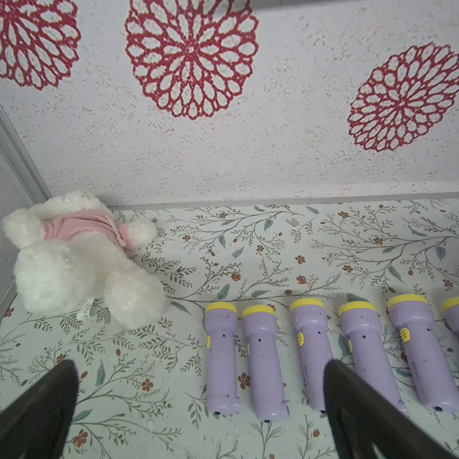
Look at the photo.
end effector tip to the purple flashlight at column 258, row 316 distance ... 0.26 m.
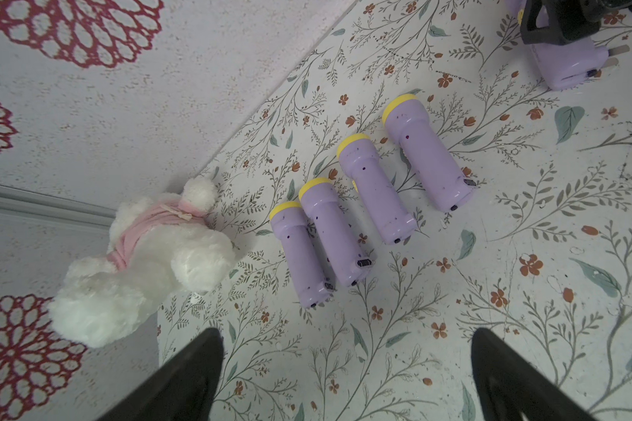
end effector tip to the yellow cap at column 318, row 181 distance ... 0.23 m.
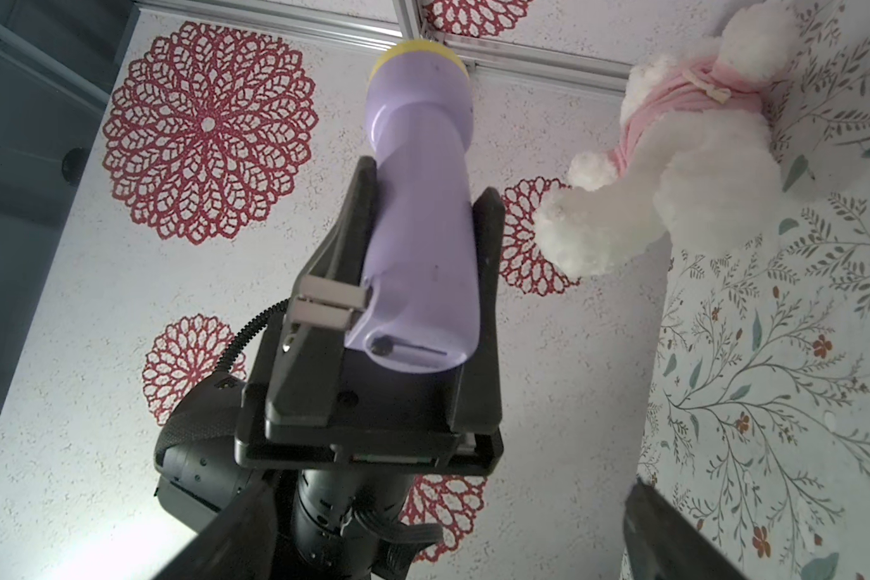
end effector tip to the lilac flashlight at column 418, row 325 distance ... 0.04 m.
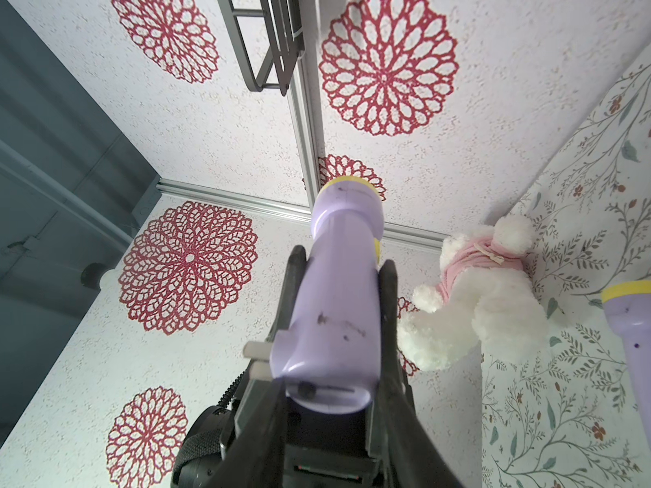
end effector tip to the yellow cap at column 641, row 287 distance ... 0.25 m.
